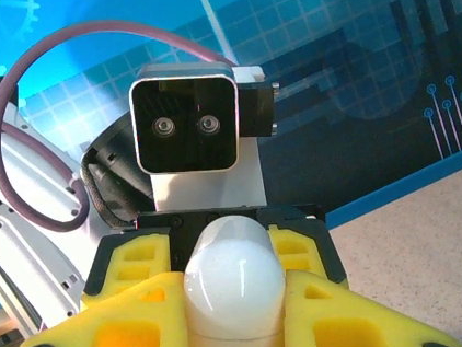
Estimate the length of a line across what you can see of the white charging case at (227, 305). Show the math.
True size ≈ 1.7 cm
Edge pixels: (186, 305), (283, 305)
Apparent size = 283 − 186 = 97 px
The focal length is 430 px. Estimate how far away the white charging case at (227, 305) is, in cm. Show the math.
Depth = focal length × true size ÷ apparent size = 430 × 1.7 ÷ 97 = 7.5 cm
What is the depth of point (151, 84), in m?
0.16
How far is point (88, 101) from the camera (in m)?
0.71
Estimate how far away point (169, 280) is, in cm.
8.6
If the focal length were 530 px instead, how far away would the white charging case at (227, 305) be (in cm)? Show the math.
Depth = focal length × true size ÷ apparent size = 530 × 1.7 ÷ 97 = 9.3 cm
